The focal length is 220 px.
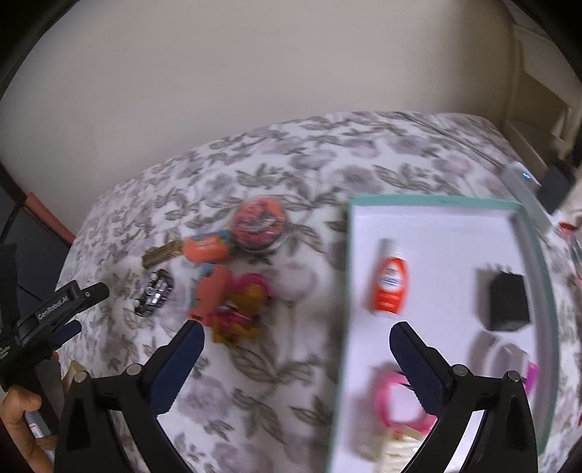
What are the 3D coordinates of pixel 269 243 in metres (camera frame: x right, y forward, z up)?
(-0.027, 0.243, 0.014)

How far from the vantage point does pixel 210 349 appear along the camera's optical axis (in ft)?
0.706

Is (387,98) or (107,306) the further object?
(387,98)

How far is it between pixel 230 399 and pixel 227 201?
10.52 inches

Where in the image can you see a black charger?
(507, 304)

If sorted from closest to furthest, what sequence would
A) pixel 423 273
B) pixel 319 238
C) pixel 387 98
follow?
pixel 423 273
pixel 319 238
pixel 387 98

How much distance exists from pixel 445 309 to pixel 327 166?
0.240m

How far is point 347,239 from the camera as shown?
0.237 meters

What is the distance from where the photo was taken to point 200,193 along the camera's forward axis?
0.354 metres

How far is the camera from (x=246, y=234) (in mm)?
249

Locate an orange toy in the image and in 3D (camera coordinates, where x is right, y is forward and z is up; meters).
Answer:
(209, 295), at (-0.091, 0.226, -0.042)

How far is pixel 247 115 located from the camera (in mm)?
411

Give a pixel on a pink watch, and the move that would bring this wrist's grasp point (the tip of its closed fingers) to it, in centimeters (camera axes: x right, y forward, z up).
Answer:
(398, 400), offset (8.6, 1.5, -8.4)

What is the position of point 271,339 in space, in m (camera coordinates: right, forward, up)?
(-0.023, 0.206, -0.081)

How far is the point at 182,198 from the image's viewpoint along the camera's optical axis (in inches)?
14.39

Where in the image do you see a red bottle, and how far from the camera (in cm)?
(389,284), 17.9 cm

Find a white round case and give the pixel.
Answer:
(504, 358)

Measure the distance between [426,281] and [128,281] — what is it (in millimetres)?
428

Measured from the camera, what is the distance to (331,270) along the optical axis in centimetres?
22.6

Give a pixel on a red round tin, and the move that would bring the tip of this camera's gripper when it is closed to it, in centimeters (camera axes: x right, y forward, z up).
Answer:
(259,220), offset (-4.1, 12.1, 7.7)

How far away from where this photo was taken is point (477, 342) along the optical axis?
144 millimetres

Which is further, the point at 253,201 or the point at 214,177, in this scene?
the point at 214,177

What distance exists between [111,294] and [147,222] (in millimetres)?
159
